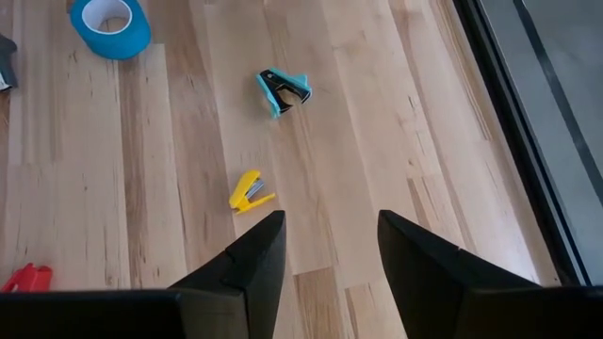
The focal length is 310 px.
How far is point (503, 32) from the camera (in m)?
1.60
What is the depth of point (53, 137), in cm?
26.8
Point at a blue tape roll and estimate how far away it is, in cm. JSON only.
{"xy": [111, 23], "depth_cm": 30.7}
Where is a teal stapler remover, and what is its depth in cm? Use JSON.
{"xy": [282, 85], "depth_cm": 30.7}
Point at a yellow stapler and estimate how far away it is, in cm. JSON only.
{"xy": [251, 192], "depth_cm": 27.5}
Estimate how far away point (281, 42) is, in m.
0.34
